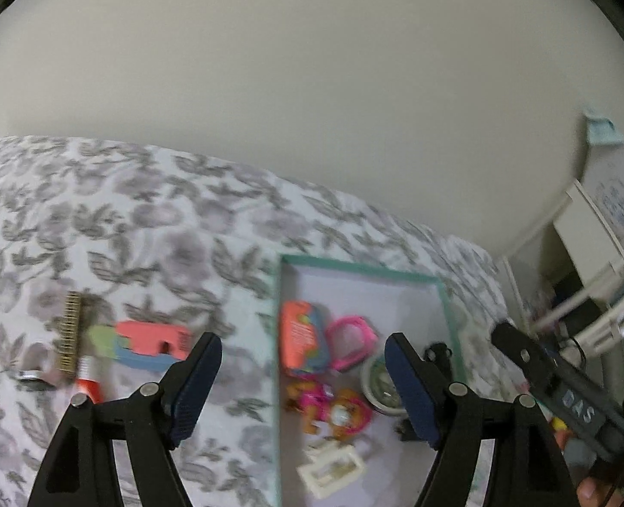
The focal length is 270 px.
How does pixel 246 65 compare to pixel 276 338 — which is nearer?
pixel 276 338

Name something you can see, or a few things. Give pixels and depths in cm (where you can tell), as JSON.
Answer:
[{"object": "grey floral cover", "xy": [130, 238], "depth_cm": 25.2}, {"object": "comb", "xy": [71, 333]}]

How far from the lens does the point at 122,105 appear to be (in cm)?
30.9

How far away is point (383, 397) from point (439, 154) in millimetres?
369

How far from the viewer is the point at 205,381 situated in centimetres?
8.2

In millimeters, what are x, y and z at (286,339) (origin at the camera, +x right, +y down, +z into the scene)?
(-22, 75, 222)

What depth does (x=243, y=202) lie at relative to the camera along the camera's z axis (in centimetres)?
34.1

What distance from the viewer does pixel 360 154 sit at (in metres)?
0.393

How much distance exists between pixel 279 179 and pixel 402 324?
271mm

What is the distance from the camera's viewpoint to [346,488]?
172 millimetres

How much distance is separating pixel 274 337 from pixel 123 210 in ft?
0.818

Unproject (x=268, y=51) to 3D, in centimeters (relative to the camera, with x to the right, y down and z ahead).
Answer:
(-5.5, -27.6, 27.9)

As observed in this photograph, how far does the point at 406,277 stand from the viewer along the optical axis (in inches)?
12.92

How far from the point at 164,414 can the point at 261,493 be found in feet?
0.597

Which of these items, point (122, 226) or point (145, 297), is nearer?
point (145, 297)

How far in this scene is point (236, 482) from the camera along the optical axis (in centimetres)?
15.3

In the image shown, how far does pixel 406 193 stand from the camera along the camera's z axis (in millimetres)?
439

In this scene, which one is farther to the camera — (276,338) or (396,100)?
(396,100)
